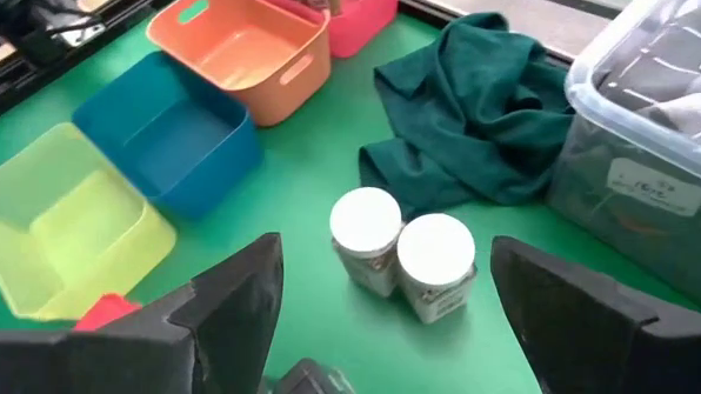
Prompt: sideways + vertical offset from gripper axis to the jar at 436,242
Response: It's 4.1 cm right and 5.9 cm down in the gripper's frame.

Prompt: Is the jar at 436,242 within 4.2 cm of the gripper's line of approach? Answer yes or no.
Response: no

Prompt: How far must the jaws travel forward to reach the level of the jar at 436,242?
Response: Approx. 10.9 cm.

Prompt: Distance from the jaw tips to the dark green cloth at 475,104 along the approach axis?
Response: About 24.8 cm along the axis.

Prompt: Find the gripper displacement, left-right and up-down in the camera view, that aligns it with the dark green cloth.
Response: 9.9 cm right and 0.4 cm up, roughly.

